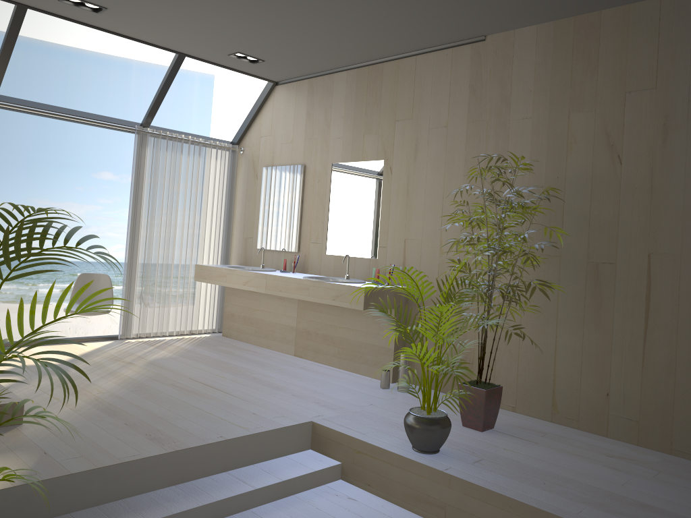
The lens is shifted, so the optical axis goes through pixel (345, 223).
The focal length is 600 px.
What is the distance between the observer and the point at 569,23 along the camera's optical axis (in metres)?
4.11

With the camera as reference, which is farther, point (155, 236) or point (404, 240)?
point (155, 236)

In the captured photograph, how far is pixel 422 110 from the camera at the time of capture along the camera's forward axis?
195 inches

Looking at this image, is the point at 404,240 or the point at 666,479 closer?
the point at 666,479

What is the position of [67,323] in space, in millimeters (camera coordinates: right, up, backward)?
(-6955, -2506, -14925)

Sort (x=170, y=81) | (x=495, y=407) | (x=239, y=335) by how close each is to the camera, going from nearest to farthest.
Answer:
(x=495, y=407) → (x=170, y=81) → (x=239, y=335)

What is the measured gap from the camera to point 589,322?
152 inches

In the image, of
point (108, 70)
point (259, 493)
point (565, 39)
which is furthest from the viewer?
point (108, 70)

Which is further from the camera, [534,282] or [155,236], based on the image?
[155,236]

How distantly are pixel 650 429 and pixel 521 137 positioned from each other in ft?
6.75

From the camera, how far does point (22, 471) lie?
262 centimetres

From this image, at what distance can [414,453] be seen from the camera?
10.5ft

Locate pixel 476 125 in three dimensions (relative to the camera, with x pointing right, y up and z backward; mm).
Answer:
(999, 746, -4571)

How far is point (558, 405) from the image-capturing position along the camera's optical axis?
396 centimetres

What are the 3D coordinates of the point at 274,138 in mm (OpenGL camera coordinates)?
(-744, 893, -6304)

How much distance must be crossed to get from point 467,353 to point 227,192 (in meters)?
3.31

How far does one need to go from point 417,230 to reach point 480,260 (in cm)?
151

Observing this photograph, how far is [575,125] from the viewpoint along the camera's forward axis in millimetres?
4022

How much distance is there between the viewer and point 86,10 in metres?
4.61

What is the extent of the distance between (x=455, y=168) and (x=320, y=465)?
2431 millimetres

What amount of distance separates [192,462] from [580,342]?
250 cm

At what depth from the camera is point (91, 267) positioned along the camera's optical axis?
1521 cm

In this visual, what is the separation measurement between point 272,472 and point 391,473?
644 millimetres
